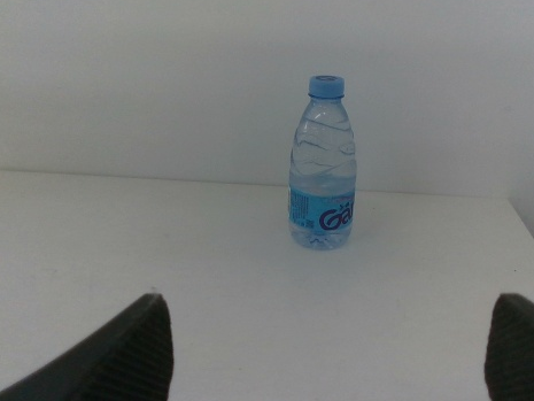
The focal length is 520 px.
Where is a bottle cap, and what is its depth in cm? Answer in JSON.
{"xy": [324, 84], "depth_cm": 46.7}
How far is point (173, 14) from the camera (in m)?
0.572
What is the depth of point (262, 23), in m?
0.571
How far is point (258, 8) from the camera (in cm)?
56.4
